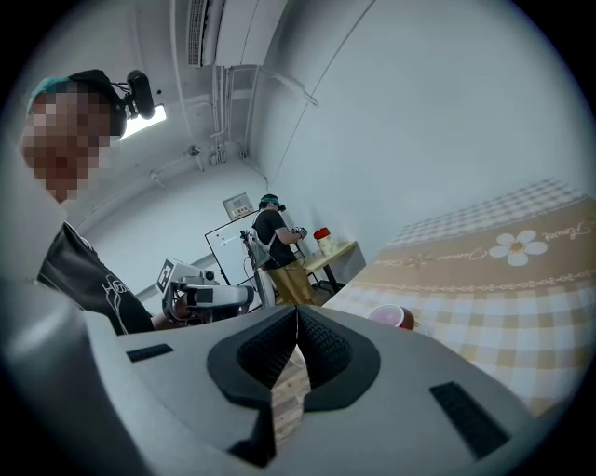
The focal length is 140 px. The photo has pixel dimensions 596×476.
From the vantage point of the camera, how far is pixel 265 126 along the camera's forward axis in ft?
5.748

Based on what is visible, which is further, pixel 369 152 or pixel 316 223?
pixel 316 223

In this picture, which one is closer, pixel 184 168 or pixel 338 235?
pixel 338 235

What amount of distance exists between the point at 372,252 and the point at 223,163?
298.5 cm

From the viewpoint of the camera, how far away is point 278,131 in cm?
160.0

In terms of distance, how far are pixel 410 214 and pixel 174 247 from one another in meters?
3.093

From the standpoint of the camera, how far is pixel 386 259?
59.5 centimetres

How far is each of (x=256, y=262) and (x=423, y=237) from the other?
1302 mm

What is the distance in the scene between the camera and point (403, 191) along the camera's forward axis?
2.700 ft

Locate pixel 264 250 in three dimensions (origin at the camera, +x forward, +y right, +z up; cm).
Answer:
(132.7, -29.3, -13.7)

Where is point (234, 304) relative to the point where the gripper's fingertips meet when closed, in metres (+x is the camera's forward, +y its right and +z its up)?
(0.064, -0.076, -0.040)

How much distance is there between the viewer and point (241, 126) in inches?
77.73

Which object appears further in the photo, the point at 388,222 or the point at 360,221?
the point at 360,221

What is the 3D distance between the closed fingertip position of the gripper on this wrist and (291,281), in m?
1.259

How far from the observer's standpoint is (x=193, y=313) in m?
0.185

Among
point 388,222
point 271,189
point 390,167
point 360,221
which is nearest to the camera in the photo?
point 390,167

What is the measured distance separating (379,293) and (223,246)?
206.5 centimetres

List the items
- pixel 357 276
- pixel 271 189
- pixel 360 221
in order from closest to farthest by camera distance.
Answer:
pixel 357 276, pixel 360 221, pixel 271 189

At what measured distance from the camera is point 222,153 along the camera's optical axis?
2236 millimetres

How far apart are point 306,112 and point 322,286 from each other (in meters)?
2.501

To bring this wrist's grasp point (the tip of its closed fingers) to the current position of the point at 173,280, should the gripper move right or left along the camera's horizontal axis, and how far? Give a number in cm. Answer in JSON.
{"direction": "left", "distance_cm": 19.7}

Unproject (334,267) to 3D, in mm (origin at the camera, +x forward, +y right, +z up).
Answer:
(2054, 597, -471)

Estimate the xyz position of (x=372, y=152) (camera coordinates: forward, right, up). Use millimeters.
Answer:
(871, 576, 628)

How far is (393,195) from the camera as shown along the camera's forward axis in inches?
35.69

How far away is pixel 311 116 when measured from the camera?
3.674 feet

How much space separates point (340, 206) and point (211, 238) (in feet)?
6.015

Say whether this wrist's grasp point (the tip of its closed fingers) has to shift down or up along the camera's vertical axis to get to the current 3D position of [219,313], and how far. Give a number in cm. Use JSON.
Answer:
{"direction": "down", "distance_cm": 7.2}
